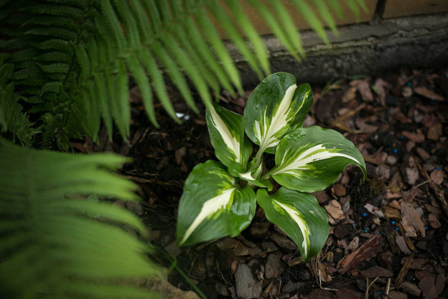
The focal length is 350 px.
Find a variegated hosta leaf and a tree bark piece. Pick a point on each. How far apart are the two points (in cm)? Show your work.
Variegated hosta leaf: pixel (313, 159), depth ≈ 44.0 cm
Tree bark piece: pixel (360, 254), depth ≈ 49.7 cm
Difference in the image plane ≈ 15.9 cm
Depth difference = 49.7 - 44.0 = 5.7 cm
Straight-line distance = sqrt(difference in the image plane^2 + depth difference^2) = sqrt(15.9^2 + 5.7^2) = 16.9 cm
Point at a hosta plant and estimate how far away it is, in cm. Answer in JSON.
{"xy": [246, 180], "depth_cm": 44.5}
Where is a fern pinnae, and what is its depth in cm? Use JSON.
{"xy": [218, 48], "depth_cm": 34.3}
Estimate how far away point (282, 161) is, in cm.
46.4
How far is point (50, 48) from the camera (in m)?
0.43
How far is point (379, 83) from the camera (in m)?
0.65
